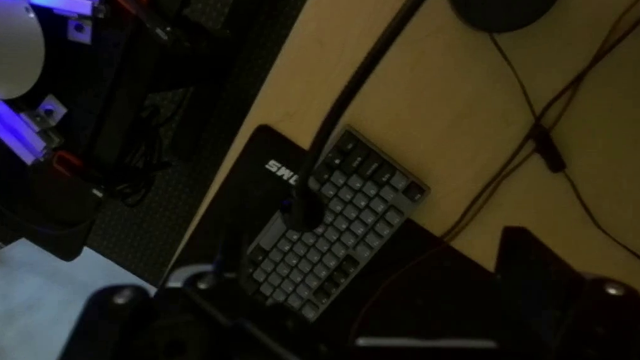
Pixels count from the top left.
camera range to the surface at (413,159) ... 0.590m
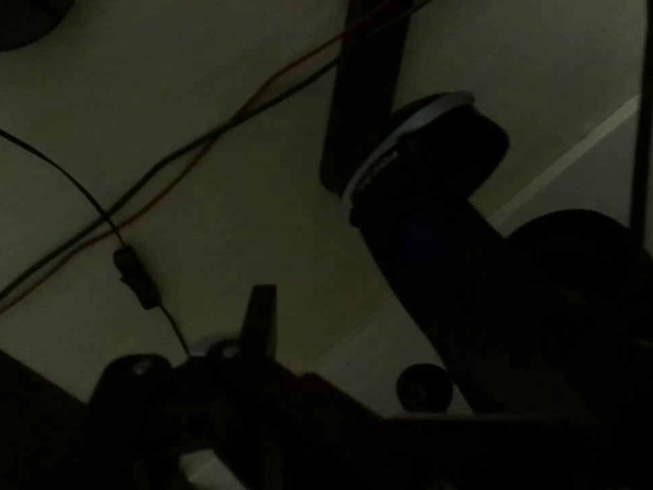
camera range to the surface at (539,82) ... 0.497m
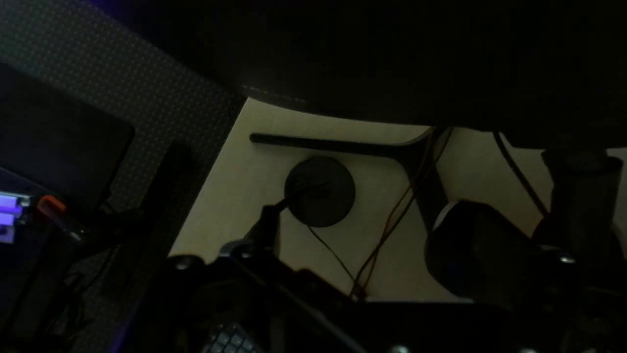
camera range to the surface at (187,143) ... 1.334m
